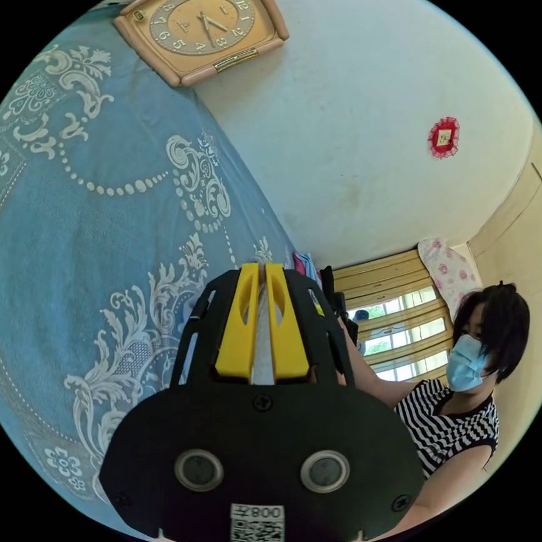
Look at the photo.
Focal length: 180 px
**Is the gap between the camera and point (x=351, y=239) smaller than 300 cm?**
yes

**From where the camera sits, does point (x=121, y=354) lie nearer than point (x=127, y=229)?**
yes

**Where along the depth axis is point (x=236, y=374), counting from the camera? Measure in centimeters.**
6.1 cm

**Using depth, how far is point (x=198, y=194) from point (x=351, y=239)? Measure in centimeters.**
121.1 cm

